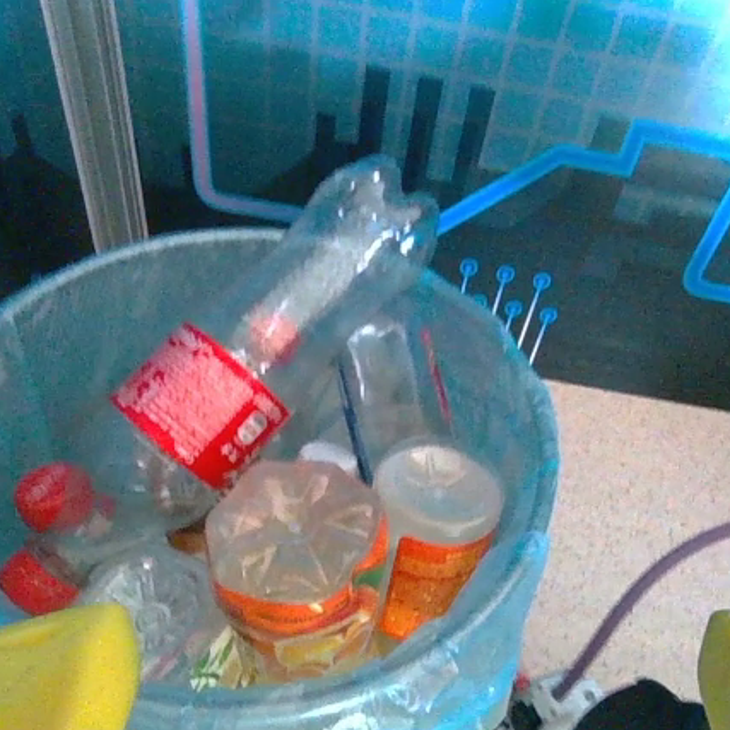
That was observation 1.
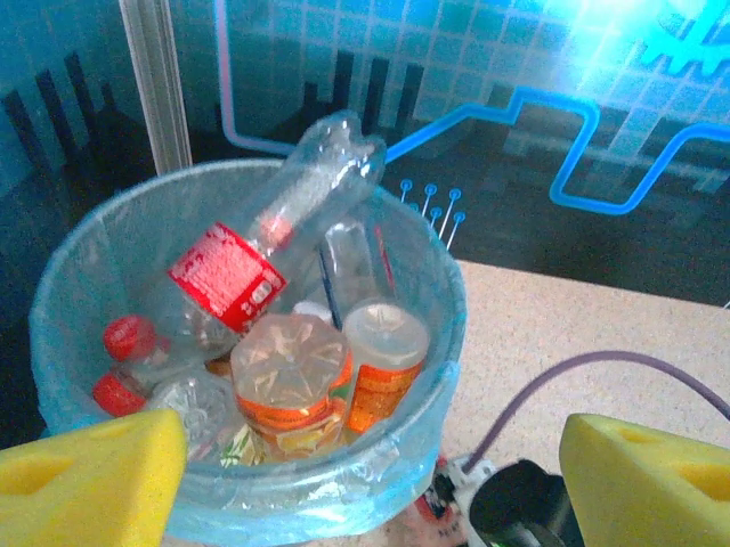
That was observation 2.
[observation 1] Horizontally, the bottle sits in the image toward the left.
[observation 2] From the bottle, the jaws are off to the right as seen in the photo.
